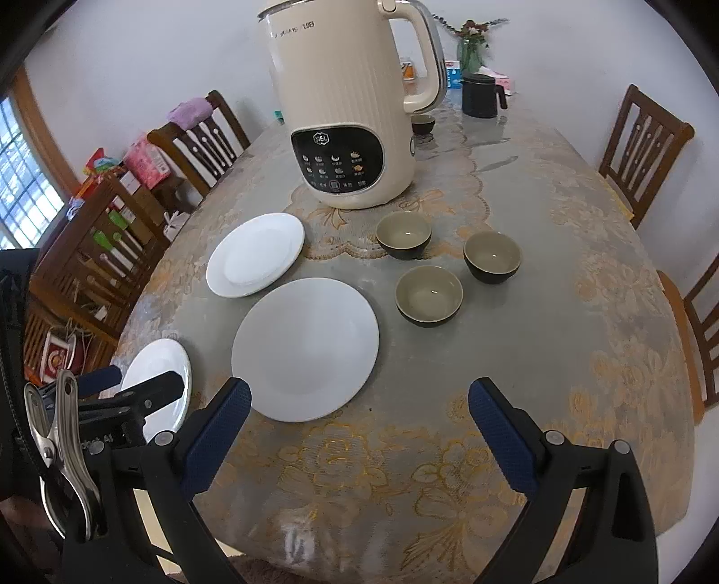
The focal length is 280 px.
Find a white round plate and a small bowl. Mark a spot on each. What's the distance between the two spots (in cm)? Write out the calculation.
White round plate: pixel (163, 356), depth ≈ 28.0 cm
Small bowl: pixel (428, 294), depth ≈ 25.9 cm
Gap across the image ≈ 32.4 cm
Depth gap = 28.0 - 25.9 = 2.1 cm
Distance = √(gap across the image² + depth gap²) = √(32.4² + 2.1²) = 32.5 cm
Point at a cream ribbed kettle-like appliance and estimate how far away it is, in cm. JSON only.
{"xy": [348, 110], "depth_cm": 24.0}
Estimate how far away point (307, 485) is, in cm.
18.8
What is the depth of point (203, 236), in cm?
42.4
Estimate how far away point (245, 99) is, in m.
1.013
